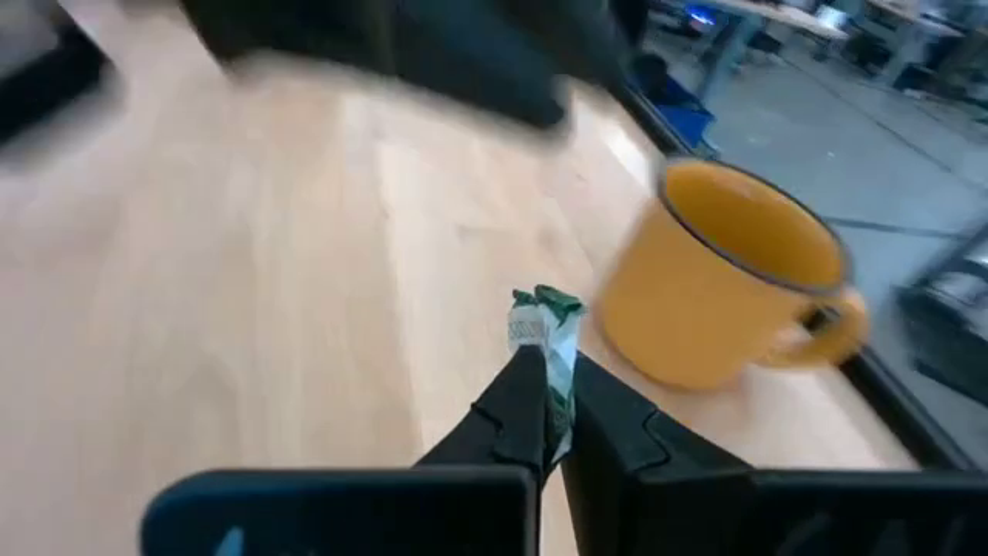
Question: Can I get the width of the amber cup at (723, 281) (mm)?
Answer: Best guess: 140 mm.

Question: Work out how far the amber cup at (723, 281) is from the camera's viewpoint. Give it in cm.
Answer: Looks like 23.5 cm.

